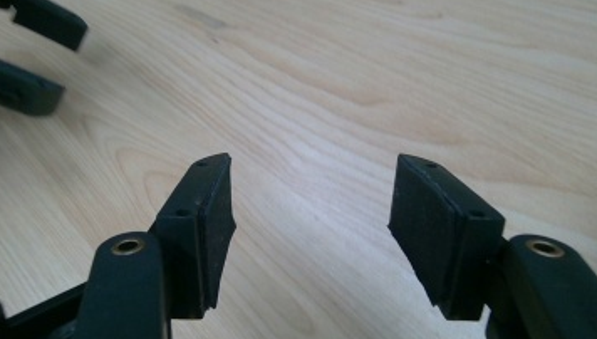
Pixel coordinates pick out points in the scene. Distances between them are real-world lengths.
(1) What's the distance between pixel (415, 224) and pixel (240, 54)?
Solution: 20.3 cm
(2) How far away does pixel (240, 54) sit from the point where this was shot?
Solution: 25.9 cm
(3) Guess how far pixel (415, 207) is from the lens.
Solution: 9.5 cm
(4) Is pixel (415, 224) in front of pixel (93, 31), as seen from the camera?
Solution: yes
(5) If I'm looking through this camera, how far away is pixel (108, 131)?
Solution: 22.5 cm
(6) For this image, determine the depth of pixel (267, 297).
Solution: 16.0 cm
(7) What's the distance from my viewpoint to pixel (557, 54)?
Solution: 23.6 cm
